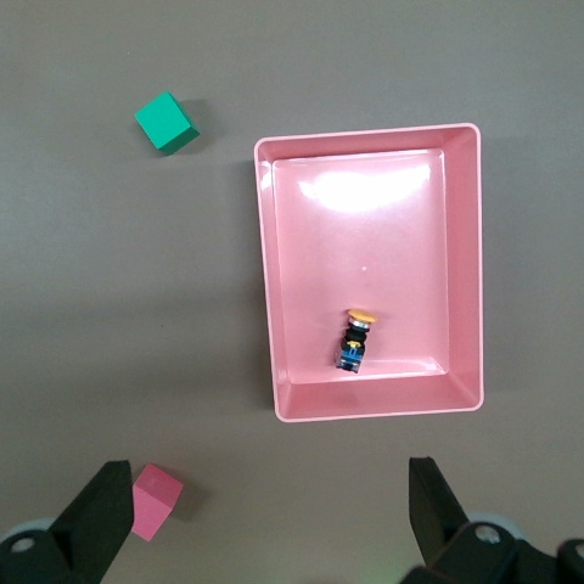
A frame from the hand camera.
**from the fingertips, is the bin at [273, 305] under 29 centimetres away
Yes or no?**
no

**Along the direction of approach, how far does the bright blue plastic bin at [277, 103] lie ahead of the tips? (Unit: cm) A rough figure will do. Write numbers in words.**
bright blue plastic bin not visible

